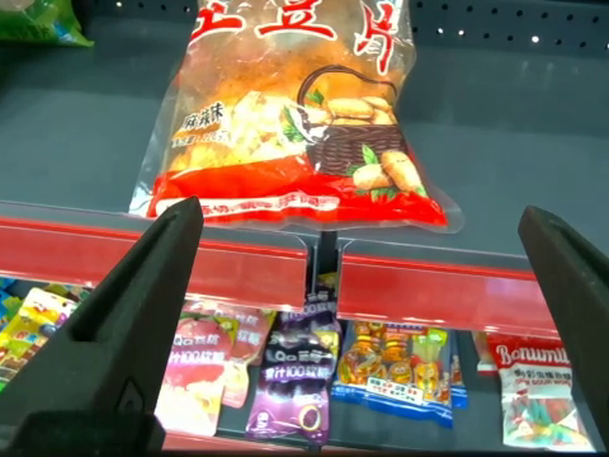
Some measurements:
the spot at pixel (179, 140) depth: 27 cm
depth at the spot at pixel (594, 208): 27 cm
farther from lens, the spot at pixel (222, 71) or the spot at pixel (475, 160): the spot at pixel (475, 160)
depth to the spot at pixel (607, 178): 29 cm
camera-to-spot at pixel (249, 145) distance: 25 cm
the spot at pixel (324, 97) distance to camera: 24 cm
